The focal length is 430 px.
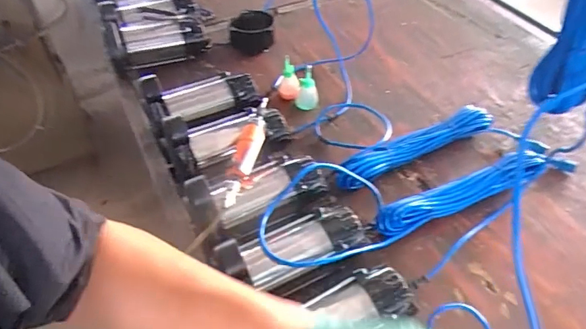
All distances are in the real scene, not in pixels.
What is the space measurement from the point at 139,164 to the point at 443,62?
4.498ft

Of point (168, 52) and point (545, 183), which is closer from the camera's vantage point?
point (545, 183)

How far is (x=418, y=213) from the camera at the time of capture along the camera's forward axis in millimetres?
743

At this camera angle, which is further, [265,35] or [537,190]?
[265,35]

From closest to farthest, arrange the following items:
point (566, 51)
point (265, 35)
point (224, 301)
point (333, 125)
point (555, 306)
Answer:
point (224, 301), point (566, 51), point (555, 306), point (333, 125), point (265, 35)

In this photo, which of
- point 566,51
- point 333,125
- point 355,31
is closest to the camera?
point 566,51

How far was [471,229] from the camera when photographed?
0.748 metres

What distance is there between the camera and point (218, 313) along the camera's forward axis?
35.7cm

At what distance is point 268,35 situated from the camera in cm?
105.6

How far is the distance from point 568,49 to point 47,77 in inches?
59.32

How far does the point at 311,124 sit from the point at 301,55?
29.7 centimetres

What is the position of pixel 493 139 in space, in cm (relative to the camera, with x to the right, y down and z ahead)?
(42.3, -5.4, 88.9)

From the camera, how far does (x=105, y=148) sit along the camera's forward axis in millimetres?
1917

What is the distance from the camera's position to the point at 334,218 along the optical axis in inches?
26.81

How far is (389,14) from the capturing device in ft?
3.824

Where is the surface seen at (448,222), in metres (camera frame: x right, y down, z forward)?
(0.278, 0.102, 0.759)

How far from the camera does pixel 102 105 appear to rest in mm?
1959

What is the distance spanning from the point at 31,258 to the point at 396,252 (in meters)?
0.559

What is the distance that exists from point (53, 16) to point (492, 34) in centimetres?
161.2

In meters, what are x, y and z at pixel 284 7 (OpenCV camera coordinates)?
(-0.025, -0.445, 1.206)

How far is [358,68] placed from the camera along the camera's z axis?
3.361 ft

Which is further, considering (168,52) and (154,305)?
(168,52)

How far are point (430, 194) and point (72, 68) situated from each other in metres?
1.668
